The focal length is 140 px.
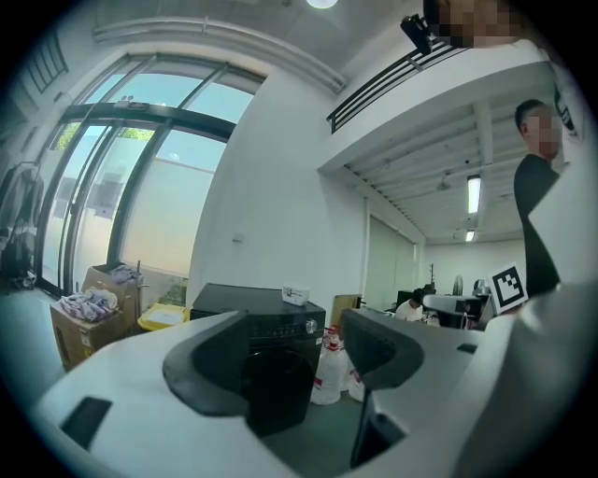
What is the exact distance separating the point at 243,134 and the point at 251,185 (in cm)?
65.5

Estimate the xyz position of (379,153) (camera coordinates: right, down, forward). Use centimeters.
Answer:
(110.6, -118.5, 155.2)

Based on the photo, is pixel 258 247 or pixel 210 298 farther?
pixel 258 247

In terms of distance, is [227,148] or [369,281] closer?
[227,148]

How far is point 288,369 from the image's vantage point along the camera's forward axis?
1.605ft

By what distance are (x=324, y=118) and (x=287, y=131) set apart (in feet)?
3.33

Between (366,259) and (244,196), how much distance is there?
1973 millimetres

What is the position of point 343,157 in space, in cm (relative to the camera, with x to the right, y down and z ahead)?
(55.6, -102.2, 151.1)

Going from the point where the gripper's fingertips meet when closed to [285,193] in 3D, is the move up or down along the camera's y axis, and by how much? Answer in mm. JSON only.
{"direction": "up", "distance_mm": 596}

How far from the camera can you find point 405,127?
2.963 ft

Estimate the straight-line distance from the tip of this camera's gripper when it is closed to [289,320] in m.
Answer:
0.51

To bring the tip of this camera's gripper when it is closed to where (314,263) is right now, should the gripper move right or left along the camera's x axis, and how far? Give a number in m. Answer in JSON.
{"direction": "right", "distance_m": 0.197}

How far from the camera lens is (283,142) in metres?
1.57

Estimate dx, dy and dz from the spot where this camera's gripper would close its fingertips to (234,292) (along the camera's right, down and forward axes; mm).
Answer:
(-371, 241, 635)

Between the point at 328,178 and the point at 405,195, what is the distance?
1.66 meters

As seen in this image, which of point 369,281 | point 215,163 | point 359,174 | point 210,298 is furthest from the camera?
point 369,281

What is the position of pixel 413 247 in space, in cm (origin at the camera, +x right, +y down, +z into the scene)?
(370.7, 20.1, 375.8)

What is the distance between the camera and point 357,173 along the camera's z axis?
203.7 cm

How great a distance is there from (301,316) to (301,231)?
1.14m

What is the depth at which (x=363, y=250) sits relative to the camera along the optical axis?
7.068ft

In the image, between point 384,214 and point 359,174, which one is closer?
point 359,174

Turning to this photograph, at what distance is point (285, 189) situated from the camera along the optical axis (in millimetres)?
1545

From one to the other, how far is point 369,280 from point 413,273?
271.8 cm

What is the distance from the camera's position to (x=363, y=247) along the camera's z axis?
7.085 ft

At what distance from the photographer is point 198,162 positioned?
1.39m

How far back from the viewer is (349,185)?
2.06 meters

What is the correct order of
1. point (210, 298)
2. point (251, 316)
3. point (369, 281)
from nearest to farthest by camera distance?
1. point (251, 316)
2. point (210, 298)
3. point (369, 281)
